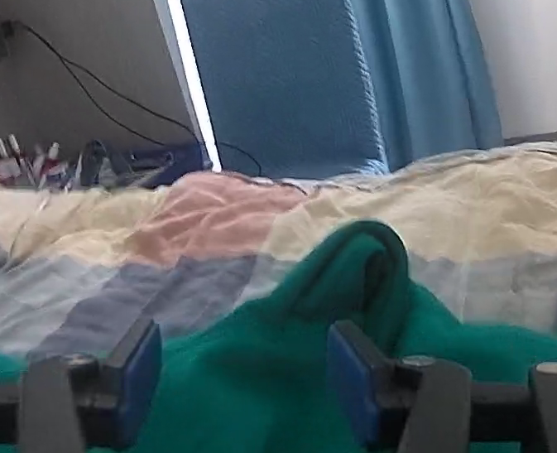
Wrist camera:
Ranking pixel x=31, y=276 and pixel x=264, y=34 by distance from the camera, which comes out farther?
pixel x=264, y=34
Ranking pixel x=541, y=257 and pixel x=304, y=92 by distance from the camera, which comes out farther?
pixel x=304, y=92
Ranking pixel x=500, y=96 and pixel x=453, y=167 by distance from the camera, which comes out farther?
pixel x=500, y=96
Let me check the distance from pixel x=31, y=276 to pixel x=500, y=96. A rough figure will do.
~192cm
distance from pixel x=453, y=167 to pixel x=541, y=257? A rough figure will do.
~19cm
